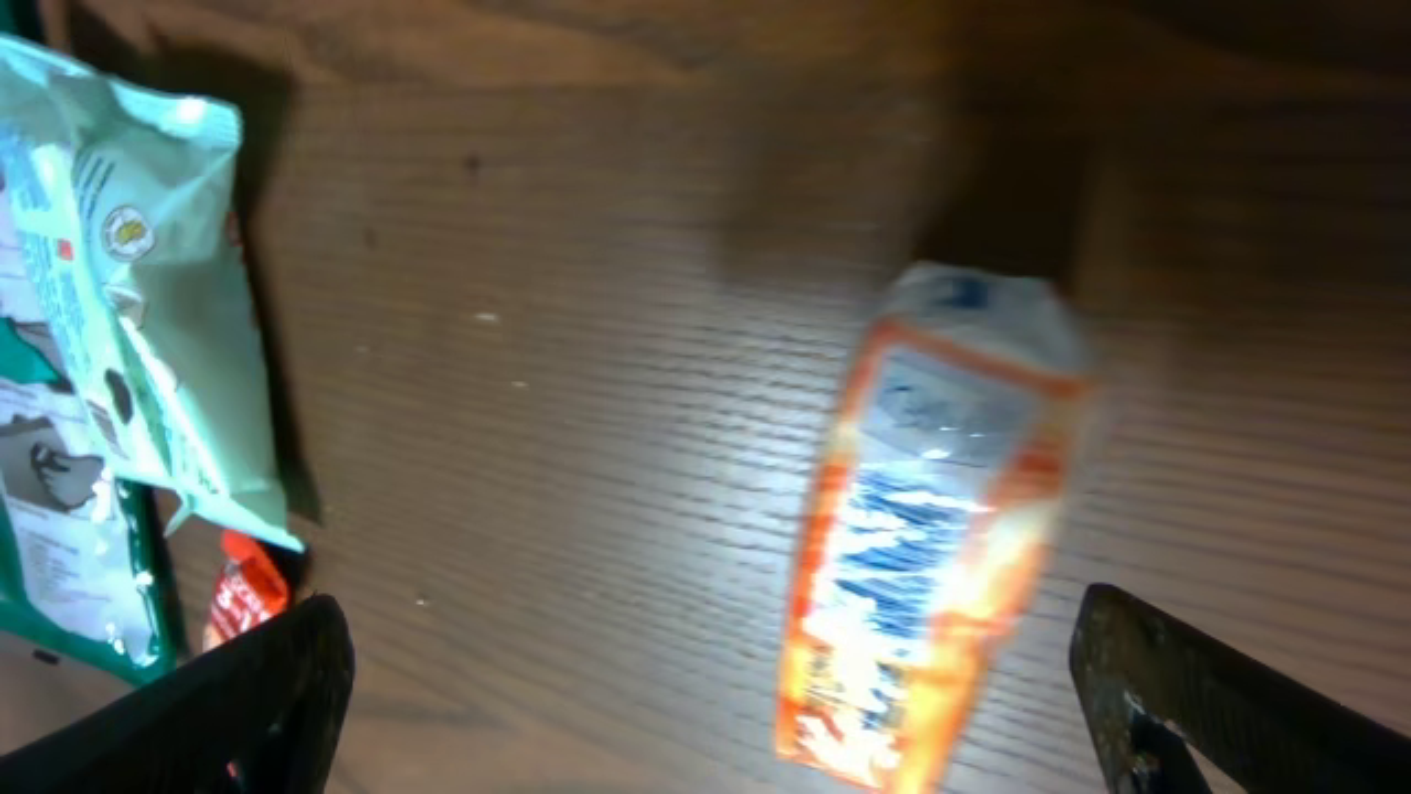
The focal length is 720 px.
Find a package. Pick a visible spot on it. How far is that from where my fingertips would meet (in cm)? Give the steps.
Where the fingertips would meet: pixel (697, 656), depth ≈ 9.5 cm
Package: pixel (938, 495), depth ≈ 8.6 cm
Ahead = object depth - fingertip depth = 8.6 - 9.5 = -0.9 cm
Right of the fingertips ≈ 2.9 cm
Down from the fingertips ≈ -2.3 cm
Total distance = √(ahead² + right² + down²) = √((-0.9)² + 2.9² + (-2.3)²) = 3.8 cm
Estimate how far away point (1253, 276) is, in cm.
11.3
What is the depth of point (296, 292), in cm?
19.4
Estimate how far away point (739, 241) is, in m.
0.14
